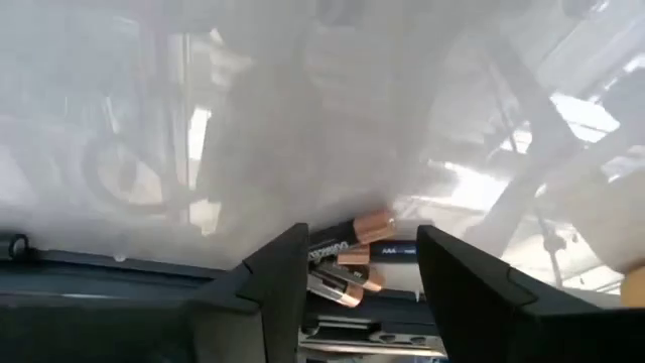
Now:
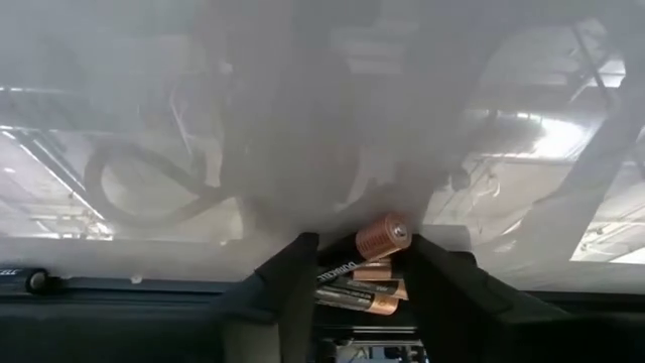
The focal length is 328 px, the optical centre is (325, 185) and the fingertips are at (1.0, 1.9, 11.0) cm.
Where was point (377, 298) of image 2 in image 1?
[348, 288]
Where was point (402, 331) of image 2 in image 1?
[358, 325]
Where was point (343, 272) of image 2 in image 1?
[332, 252]
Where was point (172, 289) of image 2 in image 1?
[152, 272]
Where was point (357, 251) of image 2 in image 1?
[353, 234]
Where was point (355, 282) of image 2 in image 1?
[338, 266]
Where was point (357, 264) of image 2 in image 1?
[349, 245]
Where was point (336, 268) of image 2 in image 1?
[327, 247]
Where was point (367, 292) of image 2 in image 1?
[343, 280]
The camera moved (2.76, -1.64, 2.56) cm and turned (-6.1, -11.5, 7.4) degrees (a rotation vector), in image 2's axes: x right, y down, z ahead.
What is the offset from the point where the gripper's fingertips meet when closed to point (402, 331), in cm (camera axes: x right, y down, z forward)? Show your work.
Same point in image 1: (358, 325)
Lens distortion: small
With the camera's turn undone = (358, 325) rotated by (6.1, 11.5, -7.4) degrees = (440, 281)
Disparity in y = 281 − 331 = -50 px
Pixels from centre = 281 − 185 = 96 px
Depth = (focal length × move down − pixels from centre × move ahead) ÷ disparity = (328 × (-1.64) − 96 × 2.56) ÷ (-50) = (-537.92 − 245.76) ÷ (-50) = -783.68 ÷ (-50) = 15.7 cm
Right of the camera = (x − centre x) × depth ÷ focal length = (402 − 325) × 15.7 ÷ 328 = 3.7 cm
Down from the camera = (y − centre y) × depth ÷ focal length = (331 − 185) × 15.7 ÷ 328 = 7.0 cm
From the fingertips = (right, down, depth) − fingertips = (3.7, 7.0, 15.7) − (1.0, 1.9, 11.0) = (2.7, 5.1, 4.7) cm
If I closed now, would that point be between the fingertips? no
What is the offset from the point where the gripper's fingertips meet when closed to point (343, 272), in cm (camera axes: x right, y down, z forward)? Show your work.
Same point in image 1: (332, 252)
Lens distortion: small
With the camera's turn undone = (332, 252) rotated by (6.1, 11.5, -7.4) degrees = (405, 212)
Disparity in x = 405 − 343 = 62 px
Pixels from centre = 405 − 325 = 80 px
Depth = (focal length × move right − pixels from centre × move ahead) ÷ disparity = (328 × 2.76 − 80 × 2.56) ÷ 62 = (905.28 − 204.8) ÷ 62 = 700.48 ÷ 62 = 11.3 cm
Right of the camera = (x − centre x) × depth ÷ focal length = (343 − 325) × 11.3 ÷ 328 = 0.6 cm
Down from the camera = (y − centre y) × depth ÷ focal length = (272 − 185) × 11.3 ÷ 328 = 3.0 cm
From the fingertips = (right, down, depth) − fingertips = (0.6, 3.0, 11.3) − (1.0, 1.9, 11.0) = (-0.4, 1.1, 0.3) cm
If I closed now, would that point be between the fingertips? maybe
